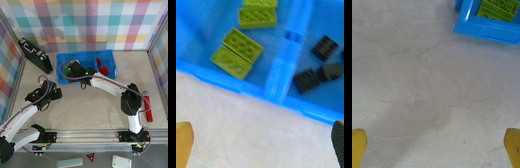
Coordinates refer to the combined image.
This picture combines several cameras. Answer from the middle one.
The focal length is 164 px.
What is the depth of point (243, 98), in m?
0.265
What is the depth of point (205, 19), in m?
0.265
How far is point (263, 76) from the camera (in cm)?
27.2
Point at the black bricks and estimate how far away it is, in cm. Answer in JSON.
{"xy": [325, 47], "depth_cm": 26.7}
